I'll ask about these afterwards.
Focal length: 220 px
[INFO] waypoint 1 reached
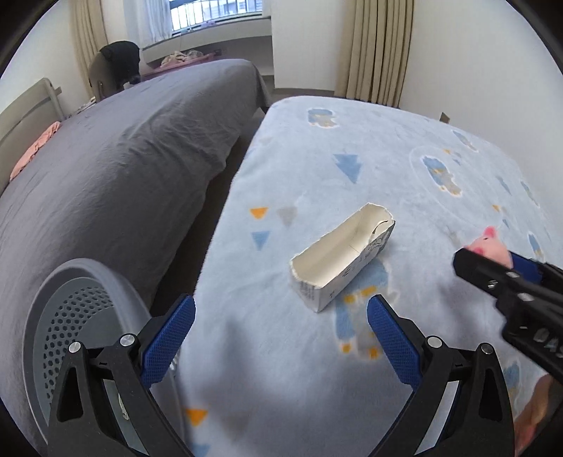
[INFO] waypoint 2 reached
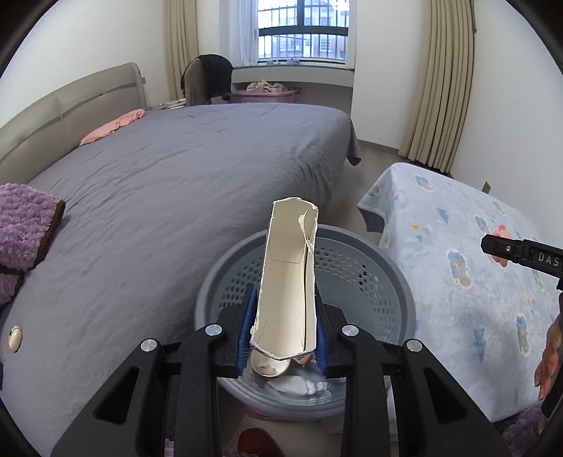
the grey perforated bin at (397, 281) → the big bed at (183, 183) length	43 cm.
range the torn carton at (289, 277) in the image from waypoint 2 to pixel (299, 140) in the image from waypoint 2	60 cm.
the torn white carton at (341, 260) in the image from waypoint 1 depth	13 cm.
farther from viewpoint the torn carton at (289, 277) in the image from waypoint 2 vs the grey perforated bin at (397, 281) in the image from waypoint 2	The grey perforated bin.
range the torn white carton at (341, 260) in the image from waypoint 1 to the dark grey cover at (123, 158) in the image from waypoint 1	40 cm.
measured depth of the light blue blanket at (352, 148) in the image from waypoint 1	26 cm.
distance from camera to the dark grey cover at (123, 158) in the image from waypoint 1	29 cm.
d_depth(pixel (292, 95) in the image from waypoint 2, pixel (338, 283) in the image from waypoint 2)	165 cm.
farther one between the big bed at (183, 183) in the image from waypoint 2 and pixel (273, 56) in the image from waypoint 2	Pixel (273, 56) in the image from waypoint 2.
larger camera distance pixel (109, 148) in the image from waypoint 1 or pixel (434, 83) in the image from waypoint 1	Pixel (434, 83) in the image from waypoint 1.
